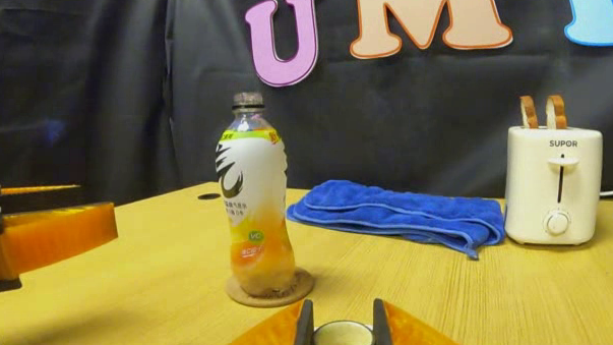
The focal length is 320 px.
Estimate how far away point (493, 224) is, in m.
0.423
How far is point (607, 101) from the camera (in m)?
0.497
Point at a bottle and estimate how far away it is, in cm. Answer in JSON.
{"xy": [248, 152], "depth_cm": 25.7}
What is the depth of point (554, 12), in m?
0.534
